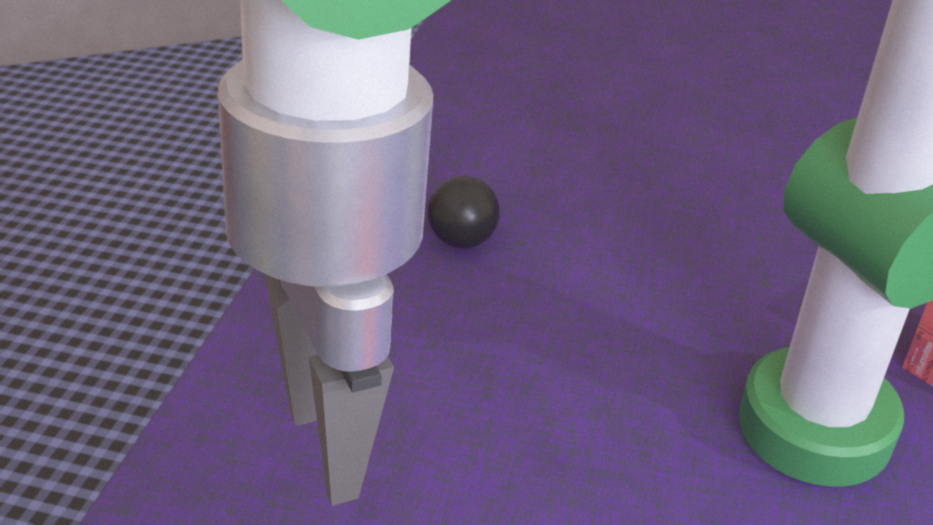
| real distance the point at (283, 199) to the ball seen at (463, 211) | 0.439 m |
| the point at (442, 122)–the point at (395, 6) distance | 0.660 m |
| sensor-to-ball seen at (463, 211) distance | 0.776 m |
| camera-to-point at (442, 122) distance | 0.964 m |
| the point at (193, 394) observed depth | 0.688 m |
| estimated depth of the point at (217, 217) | 2.100 m |
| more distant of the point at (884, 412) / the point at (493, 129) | the point at (493, 129) |
